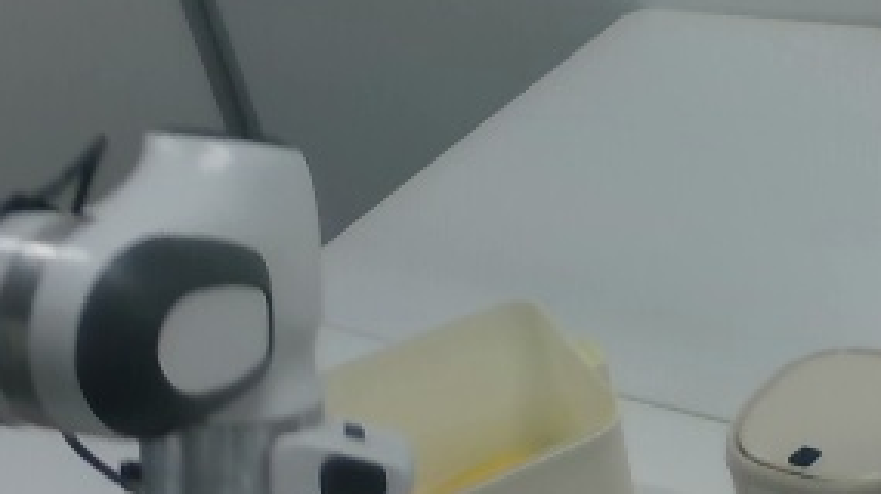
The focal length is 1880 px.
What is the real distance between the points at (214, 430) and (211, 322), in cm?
8.1
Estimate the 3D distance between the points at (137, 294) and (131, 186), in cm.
7.3
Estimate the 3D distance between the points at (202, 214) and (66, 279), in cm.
7.4
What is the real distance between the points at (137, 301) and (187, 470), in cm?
12.4
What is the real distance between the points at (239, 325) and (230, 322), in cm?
0.7
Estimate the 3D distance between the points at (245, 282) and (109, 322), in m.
0.071
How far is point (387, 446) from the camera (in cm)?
90.8
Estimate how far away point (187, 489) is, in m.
0.870
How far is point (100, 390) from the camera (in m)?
0.769
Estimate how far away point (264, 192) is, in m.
0.845
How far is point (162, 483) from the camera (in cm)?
87.6
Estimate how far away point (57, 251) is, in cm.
78.1
